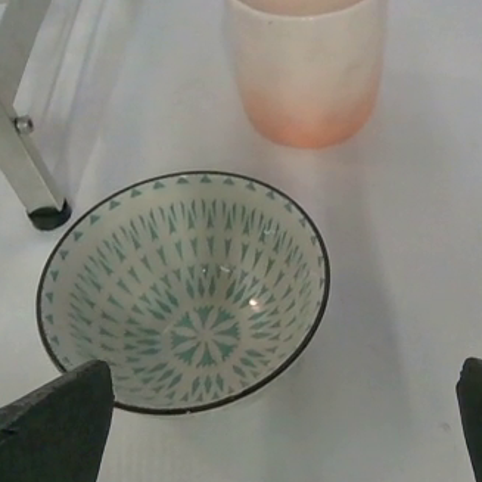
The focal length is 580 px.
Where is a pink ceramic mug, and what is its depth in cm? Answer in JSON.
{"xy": [307, 43], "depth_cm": 28.6}
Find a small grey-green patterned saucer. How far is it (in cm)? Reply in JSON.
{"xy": [186, 294], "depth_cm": 27.9}
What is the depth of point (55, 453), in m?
0.112
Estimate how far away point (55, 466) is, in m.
0.112
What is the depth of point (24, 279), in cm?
30.6
